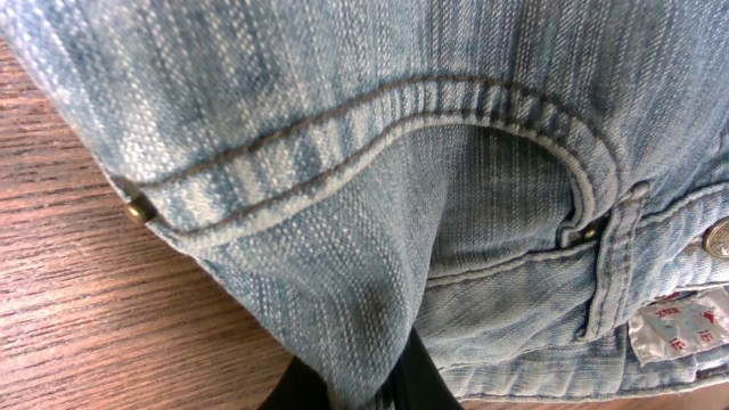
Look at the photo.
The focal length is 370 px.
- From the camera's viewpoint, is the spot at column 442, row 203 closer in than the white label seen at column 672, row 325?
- yes
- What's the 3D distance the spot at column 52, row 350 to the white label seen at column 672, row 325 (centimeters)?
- 17.7 cm
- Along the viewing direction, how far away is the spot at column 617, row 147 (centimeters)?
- 7.8 cm
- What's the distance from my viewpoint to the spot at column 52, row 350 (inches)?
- 2.8 in
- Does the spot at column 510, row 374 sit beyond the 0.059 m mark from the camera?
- yes
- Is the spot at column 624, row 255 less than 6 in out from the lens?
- yes
